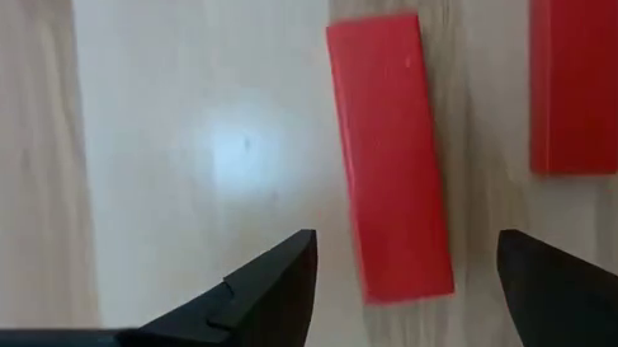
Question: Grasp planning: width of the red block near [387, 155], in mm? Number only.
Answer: 28

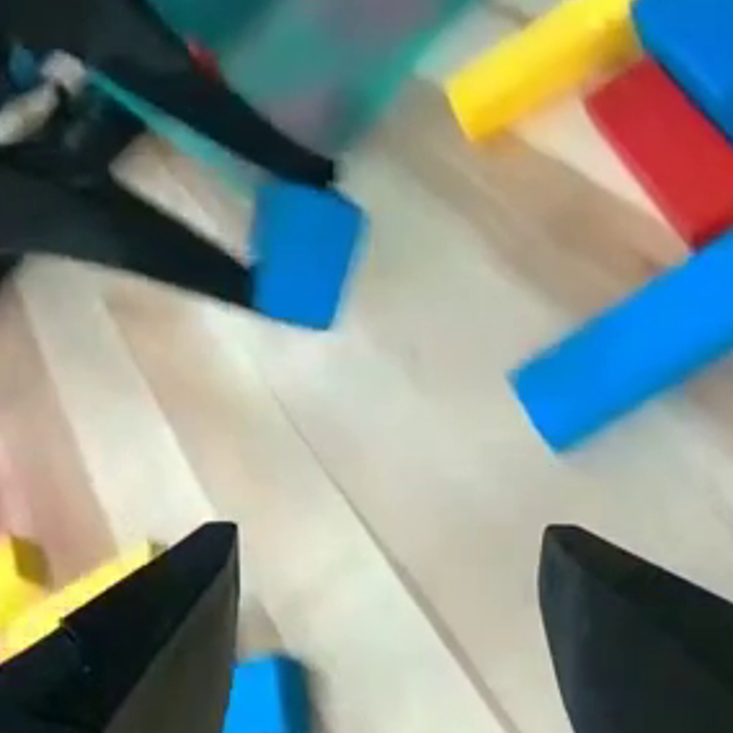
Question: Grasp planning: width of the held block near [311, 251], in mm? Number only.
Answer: 20

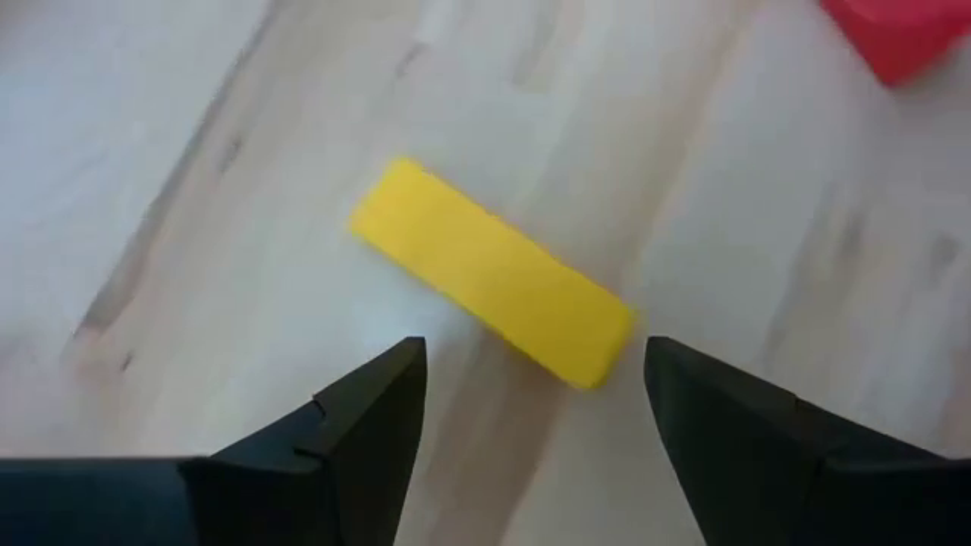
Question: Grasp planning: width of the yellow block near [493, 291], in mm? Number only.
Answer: 24

